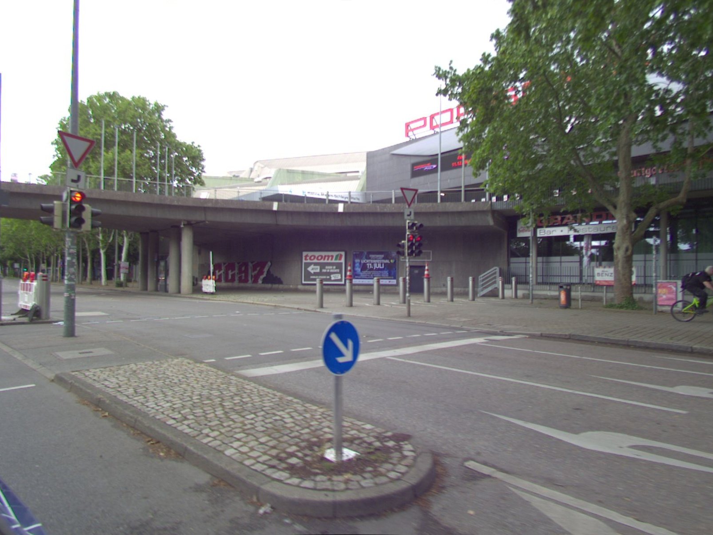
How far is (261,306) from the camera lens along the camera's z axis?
74.4ft

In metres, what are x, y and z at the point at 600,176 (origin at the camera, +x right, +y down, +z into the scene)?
(11.41, -4.13, 21.01)

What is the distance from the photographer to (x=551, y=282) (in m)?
26.9

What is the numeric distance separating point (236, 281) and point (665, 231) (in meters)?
35.7

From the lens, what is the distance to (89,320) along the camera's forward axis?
14192mm

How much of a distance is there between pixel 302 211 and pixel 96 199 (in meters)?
13.5

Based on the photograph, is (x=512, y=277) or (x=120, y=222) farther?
(x=120, y=222)

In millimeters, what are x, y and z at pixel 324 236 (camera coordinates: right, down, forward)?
(-2683, -2471, 36689)

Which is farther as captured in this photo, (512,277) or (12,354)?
(512,277)

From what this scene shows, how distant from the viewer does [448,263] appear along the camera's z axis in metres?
34.4

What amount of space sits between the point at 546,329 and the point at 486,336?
83.1 inches

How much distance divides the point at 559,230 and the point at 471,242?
7.22m

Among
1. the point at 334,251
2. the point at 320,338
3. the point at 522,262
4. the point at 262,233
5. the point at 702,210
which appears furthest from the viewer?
the point at 262,233

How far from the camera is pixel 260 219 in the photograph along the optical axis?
1268 inches

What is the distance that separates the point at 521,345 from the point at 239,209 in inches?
981

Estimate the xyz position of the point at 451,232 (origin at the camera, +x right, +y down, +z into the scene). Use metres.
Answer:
(7.31, -2.61, 34.44)

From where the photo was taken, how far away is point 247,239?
4358 cm

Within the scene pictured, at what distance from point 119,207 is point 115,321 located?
18.6m

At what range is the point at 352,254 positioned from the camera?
35896mm

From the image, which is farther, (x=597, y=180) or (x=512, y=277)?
(x=512, y=277)

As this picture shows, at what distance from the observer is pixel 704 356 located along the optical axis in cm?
923

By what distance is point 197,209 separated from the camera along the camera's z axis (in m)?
31.0

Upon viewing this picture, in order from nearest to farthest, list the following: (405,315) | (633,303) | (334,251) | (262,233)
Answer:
1. (405,315)
2. (633,303)
3. (334,251)
4. (262,233)
